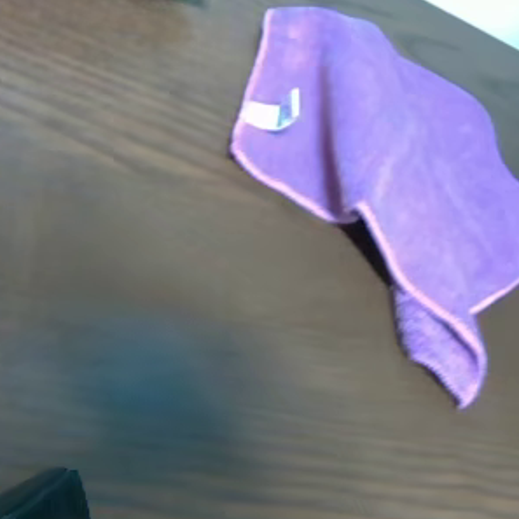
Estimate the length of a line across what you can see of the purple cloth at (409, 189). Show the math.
Actual size ≈ 25.4 cm
Endpoints: (264, 26), (502, 294)
Size in the image = √((502 - 264)² + (294 - 26)²) = 358 px
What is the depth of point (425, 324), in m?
0.330
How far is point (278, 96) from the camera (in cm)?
37.3
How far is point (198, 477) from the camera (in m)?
0.235
